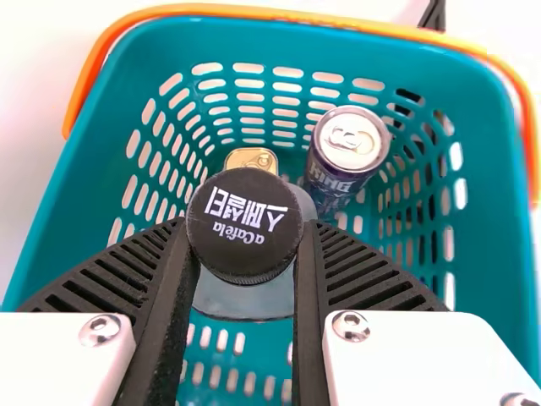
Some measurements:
Question: Find the real distance, not the image one, between the basket at (x=68, y=194) and the spot at (x=38, y=301). A rough figure will do. Tell me briefly.
Answer: Approximately 120 millimetres.

Question: I need to know which is nearer the camera, the spot at (x=213, y=241) or the basket at (x=68, y=194). Tell me briefly.
Answer: The spot at (x=213, y=241).

Question: what depth is the spot at (x=504, y=289) at
A rough figure will do. Tell me briefly.
Answer: 170 millimetres from the camera.

Question: The spot at (x=251, y=109) vs the spot at (x=423, y=157): is the first one nearer the camera? Return a boolean.
Answer: false

Question: When you look at this picture and think about how far things are from the camera, which would you say is nearer, the spot at (x=521, y=332) or the spot at (x=38, y=301)? Answer in a sentence.
Answer: I'd say the spot at (x=38, y=301).

Question: What's the distance from my viewpoint to the spot at (x=185, y=73)? A rough figure will do. Answer in a sentence.
Answer: The camera is 271 millimetres from the spot at (x=185, y=73).

